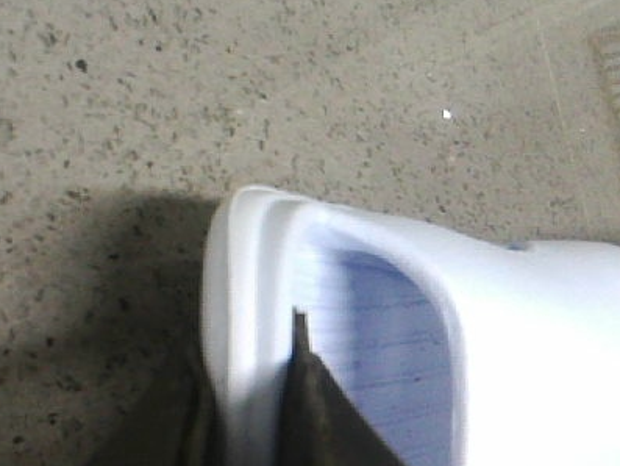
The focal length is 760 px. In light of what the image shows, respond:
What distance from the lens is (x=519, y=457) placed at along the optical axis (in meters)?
0.162

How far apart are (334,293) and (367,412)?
0.028 m

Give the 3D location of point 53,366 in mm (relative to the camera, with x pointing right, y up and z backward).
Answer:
(-49, -25, -143)

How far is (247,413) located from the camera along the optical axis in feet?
0.374

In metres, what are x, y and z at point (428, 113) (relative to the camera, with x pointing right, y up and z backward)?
(0.042, 0.042, -0.275)

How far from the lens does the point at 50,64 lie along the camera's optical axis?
6.27 inches

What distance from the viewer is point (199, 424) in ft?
0.324

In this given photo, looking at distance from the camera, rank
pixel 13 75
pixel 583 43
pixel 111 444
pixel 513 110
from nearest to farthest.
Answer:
pixel 111 444, pixel 13 75, pixel 513 110, pixel 583 43

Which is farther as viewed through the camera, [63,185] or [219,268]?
[63,185]

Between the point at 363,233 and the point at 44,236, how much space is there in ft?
0.212

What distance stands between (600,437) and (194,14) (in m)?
0.140

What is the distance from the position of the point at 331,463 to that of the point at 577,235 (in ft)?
0.924

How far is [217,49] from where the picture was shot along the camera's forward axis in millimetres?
200

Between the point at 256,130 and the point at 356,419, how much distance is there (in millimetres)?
118

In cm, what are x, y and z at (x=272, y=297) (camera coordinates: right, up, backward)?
(-0.6, -1.1, -12.8)

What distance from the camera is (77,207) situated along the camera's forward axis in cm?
15.5

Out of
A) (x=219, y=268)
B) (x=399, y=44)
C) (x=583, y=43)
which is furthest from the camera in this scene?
(x=583, y=43)

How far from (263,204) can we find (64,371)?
5.0cm

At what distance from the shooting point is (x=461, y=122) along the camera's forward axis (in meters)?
0.291

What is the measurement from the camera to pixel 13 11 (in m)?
0.156

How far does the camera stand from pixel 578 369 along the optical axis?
17.7cm

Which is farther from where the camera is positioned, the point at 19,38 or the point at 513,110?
the point at 513,110

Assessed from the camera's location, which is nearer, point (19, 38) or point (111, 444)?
point (111, 444)
